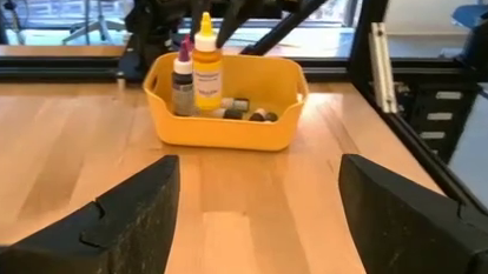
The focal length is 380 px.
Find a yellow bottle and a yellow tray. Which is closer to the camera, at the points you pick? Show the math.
Yellow bottle: at (206, 54), depth ≈ 43.7 cm
Yellow tray: at (264, 79), depth ≈ 57.1 cm
Depths: 43.7 < 57.1
Closer to the camera: yellow bottle
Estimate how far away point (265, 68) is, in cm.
56.4
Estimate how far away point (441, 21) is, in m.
3.075
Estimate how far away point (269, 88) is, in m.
0.575
